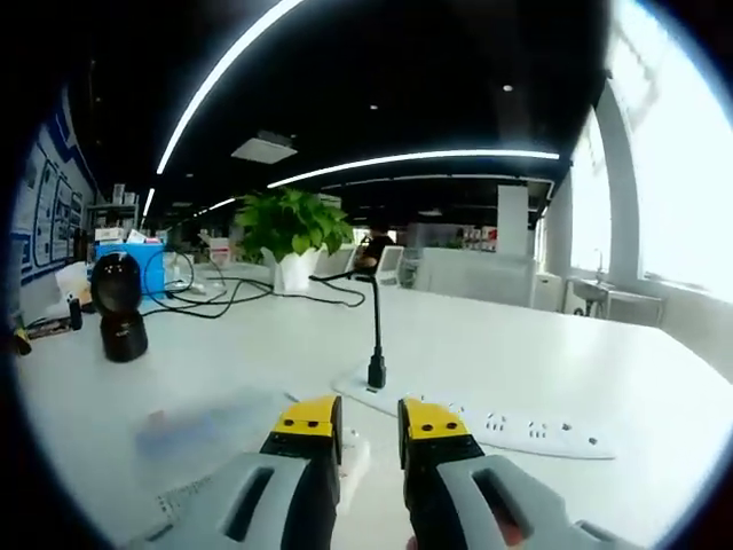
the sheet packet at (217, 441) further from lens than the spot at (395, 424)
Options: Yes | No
No

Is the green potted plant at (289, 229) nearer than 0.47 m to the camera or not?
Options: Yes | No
No

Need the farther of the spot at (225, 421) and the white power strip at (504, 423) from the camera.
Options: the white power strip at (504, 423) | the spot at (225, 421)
the white power strip at (504, 423)

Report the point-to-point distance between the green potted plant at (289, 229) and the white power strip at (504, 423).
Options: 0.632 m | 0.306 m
0.632 m

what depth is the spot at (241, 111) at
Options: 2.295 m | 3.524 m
2.295 m

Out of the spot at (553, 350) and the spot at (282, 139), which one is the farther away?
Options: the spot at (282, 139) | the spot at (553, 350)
the spot at (282, 139)

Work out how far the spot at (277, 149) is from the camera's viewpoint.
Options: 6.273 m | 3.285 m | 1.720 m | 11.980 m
3.285 m

